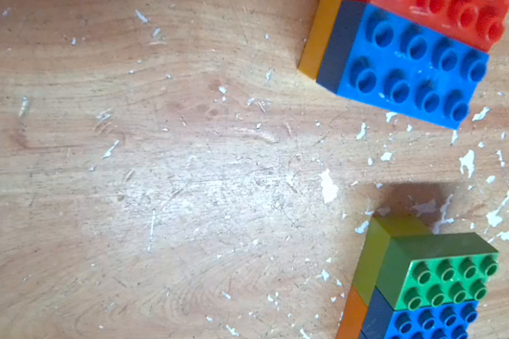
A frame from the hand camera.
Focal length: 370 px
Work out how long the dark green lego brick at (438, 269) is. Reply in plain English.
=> Looks like 0.067 m.
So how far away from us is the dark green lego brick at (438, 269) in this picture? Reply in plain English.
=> 0.200 m.
